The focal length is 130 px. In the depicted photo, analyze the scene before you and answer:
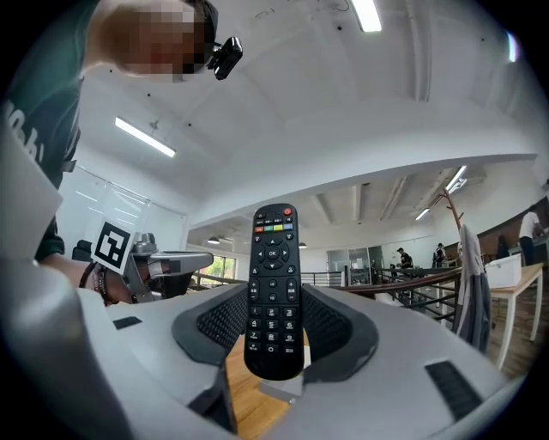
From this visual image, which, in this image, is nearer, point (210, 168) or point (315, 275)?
point (210, 168)

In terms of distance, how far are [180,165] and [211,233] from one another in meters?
3.675

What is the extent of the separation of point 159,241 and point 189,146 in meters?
2.238

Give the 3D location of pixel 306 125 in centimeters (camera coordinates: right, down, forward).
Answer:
(54.7, -165.4, 193.9)

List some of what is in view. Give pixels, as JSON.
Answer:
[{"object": "remote", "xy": [274, 291]}]

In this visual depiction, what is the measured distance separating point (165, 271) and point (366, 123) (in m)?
2.387

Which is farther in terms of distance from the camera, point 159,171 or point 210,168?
point 210,168

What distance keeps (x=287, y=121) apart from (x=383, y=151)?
1814 mm

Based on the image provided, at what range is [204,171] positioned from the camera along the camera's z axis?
3222 millimetres

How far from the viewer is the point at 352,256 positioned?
6215 mm

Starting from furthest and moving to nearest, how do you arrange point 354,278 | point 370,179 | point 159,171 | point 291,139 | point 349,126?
1. point 354,278
2. point 159,171
3. point 291,139
4. point 349,126
5. point 370,179

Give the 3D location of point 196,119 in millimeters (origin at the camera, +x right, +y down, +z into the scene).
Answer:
(-1568, -1997, 1950)

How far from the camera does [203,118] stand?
1952mm

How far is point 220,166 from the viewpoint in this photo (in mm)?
3100

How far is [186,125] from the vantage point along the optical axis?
79.20 inches

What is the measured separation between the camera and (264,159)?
2203 mm

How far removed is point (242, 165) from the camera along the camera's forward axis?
2535 mm

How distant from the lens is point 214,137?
2384 mm
